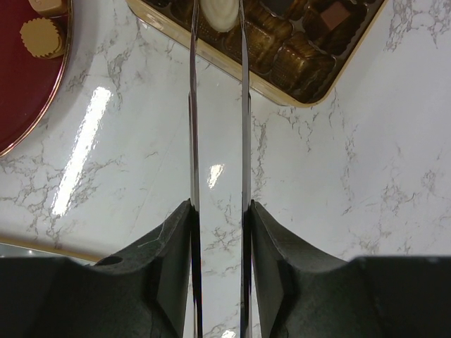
Would the gripper have to move left or right to meet the red dish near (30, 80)? Answer in a sentence.
=> Relative to the gripper, the red dish is on the left.
How far must the jaws travel forward to reach the level of the red dish? A rough figure will do. Answer in a sentence.
=> Measured along the approach axis, the fingertips are short of the red dish by 130mm.
How far is the gold tin near (298, 63) from my fingertips? A rough figure will do. Answer in a sentence.
=> From the fingertips, the distance to the gold tin near (298, 63) comes to 176mm.
whats the distance to the cream swirled round from the gripper fingers
A rough figure will do. Answer in a sentence.
=> Measured from the fingertips, the cream swirled round is 125mm away.
